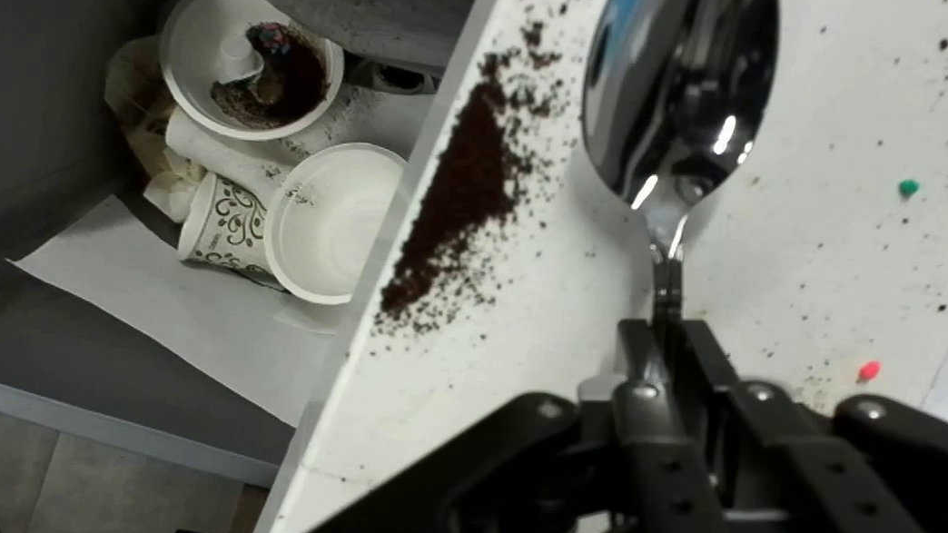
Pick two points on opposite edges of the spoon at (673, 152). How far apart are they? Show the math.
Physical size ≈ 3.7 cm
Edges: (583, 132), (735, 167)
Size in the image = √((735 - 583)² + (167 - 132)²) = 156 px
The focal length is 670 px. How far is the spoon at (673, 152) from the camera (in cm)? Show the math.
Distance from the camera = focal length · physical size / size in the image = 670 · 3.7 / 156 = 15.9 cm
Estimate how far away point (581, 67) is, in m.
0.159
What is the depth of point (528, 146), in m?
0.162
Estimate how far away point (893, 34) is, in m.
0.176
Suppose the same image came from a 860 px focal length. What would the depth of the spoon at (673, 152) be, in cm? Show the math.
Distance from the camera = focal length · physical size / size in the image = 860 · 3.7 / 156 = 20.4 cm
